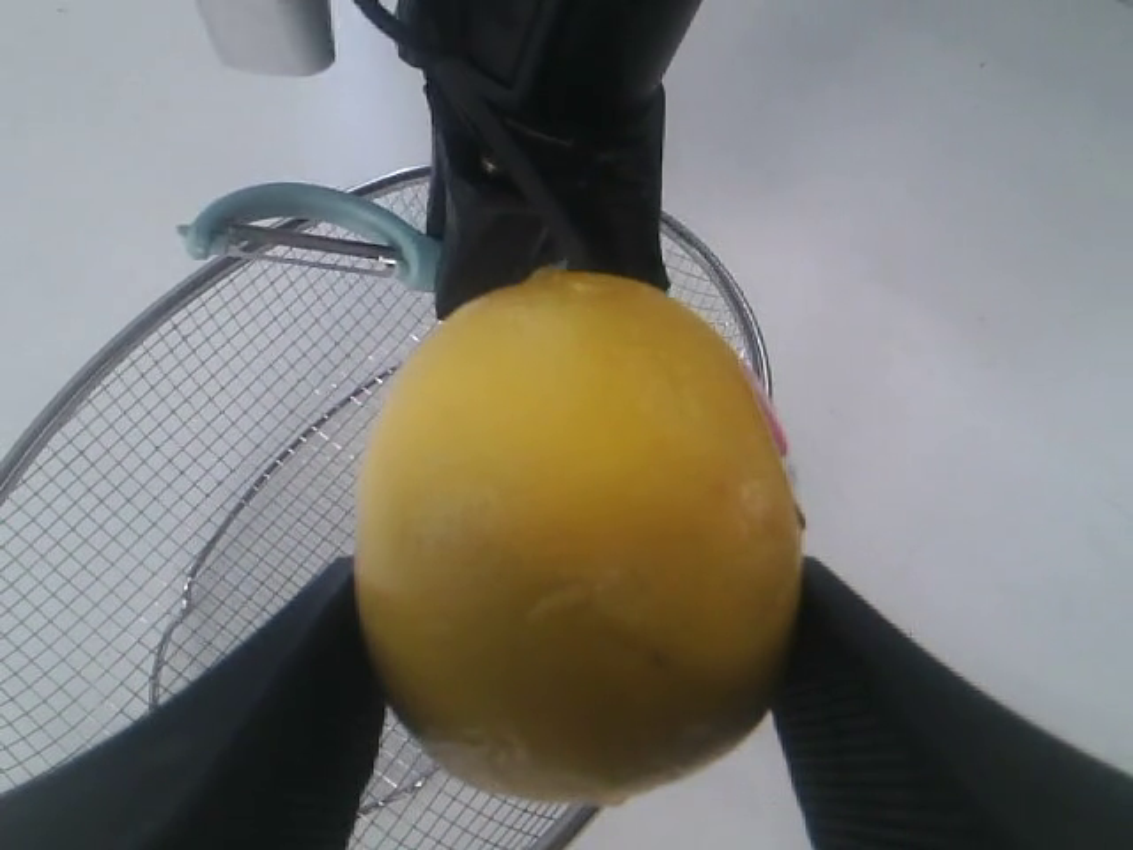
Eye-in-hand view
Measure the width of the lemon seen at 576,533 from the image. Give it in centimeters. 5.1
